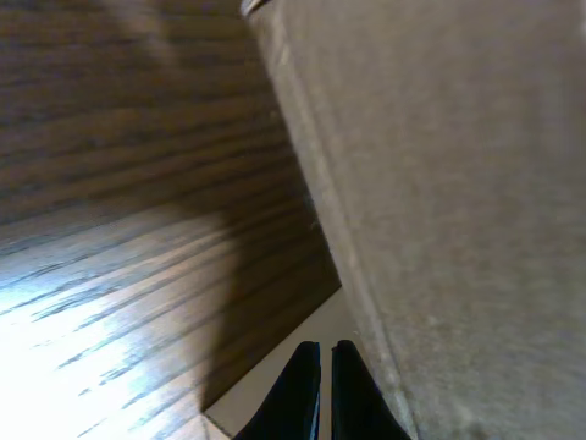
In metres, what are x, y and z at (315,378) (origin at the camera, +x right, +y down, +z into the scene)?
(0.005, 0.032, 0.081)

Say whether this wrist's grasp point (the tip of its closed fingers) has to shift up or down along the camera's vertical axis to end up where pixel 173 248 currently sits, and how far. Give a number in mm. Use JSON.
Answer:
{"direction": "up", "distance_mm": 26}

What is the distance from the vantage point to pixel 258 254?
14.2cm

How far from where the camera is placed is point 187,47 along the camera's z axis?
3.85 inches

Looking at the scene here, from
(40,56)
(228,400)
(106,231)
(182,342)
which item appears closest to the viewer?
(40,56)

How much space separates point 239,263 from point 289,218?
27 millimetres

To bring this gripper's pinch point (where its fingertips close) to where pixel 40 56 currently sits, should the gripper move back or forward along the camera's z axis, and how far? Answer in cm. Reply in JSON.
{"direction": "back", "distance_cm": 1.9}

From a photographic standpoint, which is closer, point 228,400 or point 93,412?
point 93,412

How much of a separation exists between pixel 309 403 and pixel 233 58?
3.46 inches

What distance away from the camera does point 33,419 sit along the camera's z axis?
0.317ft

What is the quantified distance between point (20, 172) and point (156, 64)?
3.7cm

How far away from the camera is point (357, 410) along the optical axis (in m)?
0.061

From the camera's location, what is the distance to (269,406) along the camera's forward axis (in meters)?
0.064

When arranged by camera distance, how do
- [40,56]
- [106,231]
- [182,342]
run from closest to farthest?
[40,56] < [106,231] < [182,342]

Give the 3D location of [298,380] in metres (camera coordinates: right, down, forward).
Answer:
(0.001, 0.029, 0.072)

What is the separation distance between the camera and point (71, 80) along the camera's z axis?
8.1 centimetres

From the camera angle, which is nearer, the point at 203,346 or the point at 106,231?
the point at 106,231

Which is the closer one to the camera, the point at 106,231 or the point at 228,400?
the point at 106,231

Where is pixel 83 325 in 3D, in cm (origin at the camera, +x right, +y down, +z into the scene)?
(-5.0, 2.5, 9.9)

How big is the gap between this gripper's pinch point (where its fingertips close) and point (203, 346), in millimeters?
54

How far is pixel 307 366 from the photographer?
0.259 feet

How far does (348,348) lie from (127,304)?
5.9cm

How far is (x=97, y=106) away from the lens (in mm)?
86

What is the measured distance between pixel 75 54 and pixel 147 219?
0.131 feet

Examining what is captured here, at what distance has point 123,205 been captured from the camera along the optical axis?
0.098 meters

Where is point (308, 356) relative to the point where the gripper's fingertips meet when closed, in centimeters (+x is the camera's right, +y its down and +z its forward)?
(-0.4, -0.5, -1.1)
